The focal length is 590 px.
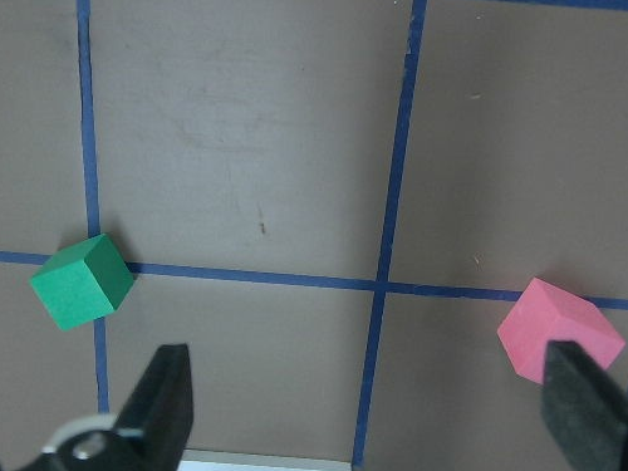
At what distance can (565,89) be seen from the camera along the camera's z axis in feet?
1.393

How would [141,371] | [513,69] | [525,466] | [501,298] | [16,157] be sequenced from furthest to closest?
[525,466] > [141,371] > [501,298] > [16,157] > [513,69]

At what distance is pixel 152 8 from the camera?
16.08 inches

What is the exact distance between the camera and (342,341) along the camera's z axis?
510mm

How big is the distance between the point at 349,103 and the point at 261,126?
0.068m

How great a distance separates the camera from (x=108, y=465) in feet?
0.315

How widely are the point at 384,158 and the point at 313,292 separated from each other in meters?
0.127

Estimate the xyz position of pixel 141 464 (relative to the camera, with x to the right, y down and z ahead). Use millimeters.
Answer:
(-29, 38, 100)

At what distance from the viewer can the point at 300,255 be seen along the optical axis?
1.574 feet

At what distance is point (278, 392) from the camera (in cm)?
53.2

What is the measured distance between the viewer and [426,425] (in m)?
0.543

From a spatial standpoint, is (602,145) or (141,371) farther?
(141,371)

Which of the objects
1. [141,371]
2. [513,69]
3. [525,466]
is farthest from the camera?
[525,466]

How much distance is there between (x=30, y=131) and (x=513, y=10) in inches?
14.38

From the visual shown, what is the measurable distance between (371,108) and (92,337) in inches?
12.06

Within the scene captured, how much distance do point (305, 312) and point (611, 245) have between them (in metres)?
0.255

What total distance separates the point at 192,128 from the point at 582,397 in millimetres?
369

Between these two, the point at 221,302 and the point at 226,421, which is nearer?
the point at 221,302

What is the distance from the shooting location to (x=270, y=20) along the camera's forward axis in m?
0.410

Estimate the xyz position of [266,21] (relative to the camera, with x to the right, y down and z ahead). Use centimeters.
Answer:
(-3.3, -15.1, 41.0)

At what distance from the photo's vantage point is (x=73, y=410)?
54.3cm

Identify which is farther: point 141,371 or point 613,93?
point 141,371

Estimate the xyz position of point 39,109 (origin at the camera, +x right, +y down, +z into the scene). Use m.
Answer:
(-0.205, -0.094, 0.438)
